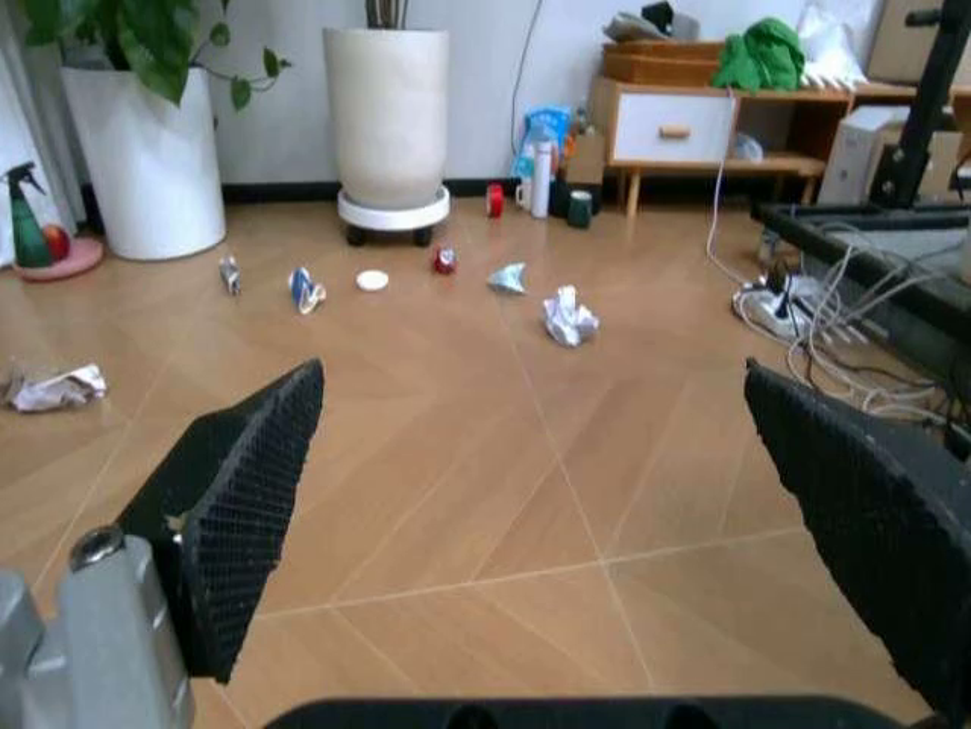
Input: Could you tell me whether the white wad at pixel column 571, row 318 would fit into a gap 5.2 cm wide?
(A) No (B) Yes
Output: (A) No
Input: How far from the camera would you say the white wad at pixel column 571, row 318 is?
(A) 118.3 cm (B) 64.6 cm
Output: (A) 118.3 cm
